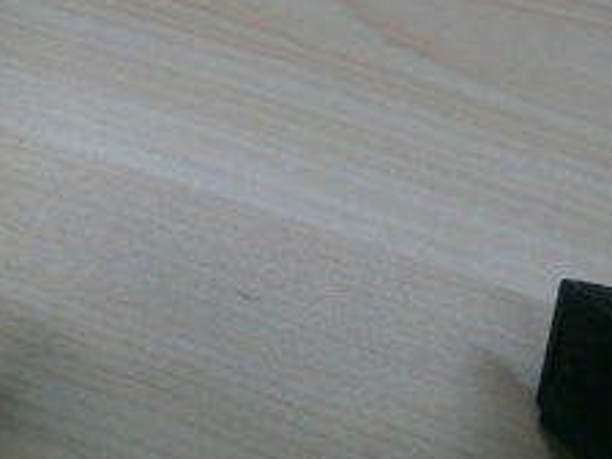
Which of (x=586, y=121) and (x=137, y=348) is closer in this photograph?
(x=137, y=348)

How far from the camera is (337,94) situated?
14.0cm

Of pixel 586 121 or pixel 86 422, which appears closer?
pixel 86 422

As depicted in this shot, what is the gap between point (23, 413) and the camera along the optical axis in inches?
3.67

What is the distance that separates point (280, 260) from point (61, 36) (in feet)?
0.255

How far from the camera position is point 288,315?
11.1 centimetres

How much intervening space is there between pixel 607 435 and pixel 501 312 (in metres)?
0.037

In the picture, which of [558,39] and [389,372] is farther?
[558,39]

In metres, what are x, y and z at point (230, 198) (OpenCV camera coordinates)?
(-0.016, -0.006, 0.122)

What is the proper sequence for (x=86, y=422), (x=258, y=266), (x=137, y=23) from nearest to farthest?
(x=86, y=422) < (x=258, y=266) < (x=137, y=23)

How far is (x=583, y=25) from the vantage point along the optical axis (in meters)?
0.163

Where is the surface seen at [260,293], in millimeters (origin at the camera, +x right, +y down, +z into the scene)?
(-9, 12, 112)

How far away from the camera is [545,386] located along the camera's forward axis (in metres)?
0.100

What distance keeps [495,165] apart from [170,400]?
0.279 ft

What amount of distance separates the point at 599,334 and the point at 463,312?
0.034m

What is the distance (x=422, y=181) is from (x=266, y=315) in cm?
4.6

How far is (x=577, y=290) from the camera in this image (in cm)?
8.8

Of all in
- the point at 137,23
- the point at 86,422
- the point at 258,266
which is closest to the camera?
the point at 86,422

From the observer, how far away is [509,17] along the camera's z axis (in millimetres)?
160

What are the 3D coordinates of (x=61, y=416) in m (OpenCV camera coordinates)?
(-0.041, 0.032, 0.094)

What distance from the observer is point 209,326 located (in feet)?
0.351

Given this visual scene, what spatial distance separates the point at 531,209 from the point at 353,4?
0.067 m

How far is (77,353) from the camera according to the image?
0.328 feet
